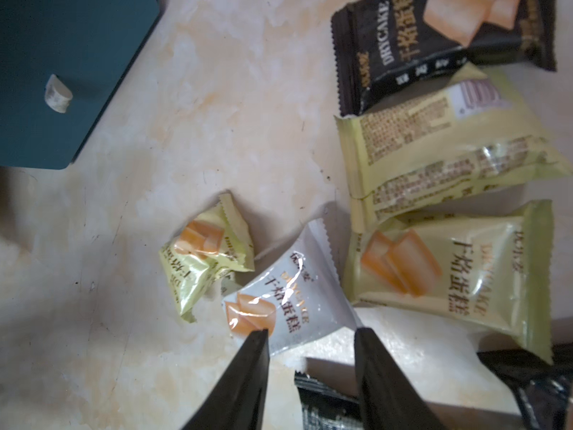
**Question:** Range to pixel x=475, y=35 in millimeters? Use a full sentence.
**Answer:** Pixel x=475, y=35 lies at roughly 83 mm from the camera.

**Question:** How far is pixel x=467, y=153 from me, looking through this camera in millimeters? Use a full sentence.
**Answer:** The camera sees pixel x=467, y=153 at a depth of 79 mm.

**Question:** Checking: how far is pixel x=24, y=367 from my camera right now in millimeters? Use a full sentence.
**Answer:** The distance from the camera to pixel x=24, y=367 comes out to 337 mm.

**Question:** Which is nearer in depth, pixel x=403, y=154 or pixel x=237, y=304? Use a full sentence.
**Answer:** Checking pixel x=403, y=154 against pixel x=237, y=304, the one with less depth is pixel x=403, y=154.

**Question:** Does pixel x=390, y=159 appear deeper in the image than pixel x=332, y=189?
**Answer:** no

